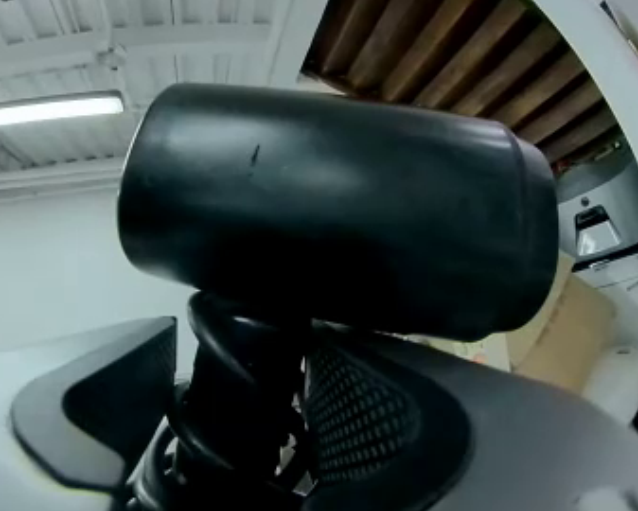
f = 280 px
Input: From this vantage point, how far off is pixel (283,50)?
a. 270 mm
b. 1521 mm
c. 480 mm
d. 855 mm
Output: b
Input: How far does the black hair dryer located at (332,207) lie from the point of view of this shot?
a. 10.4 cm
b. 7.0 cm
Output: b
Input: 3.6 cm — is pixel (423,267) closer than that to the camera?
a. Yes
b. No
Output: b
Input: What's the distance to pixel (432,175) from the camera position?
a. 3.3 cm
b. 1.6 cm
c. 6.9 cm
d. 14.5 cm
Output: c
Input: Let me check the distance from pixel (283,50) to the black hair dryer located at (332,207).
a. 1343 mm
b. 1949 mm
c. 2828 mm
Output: b
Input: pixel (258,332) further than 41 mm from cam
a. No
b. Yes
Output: b
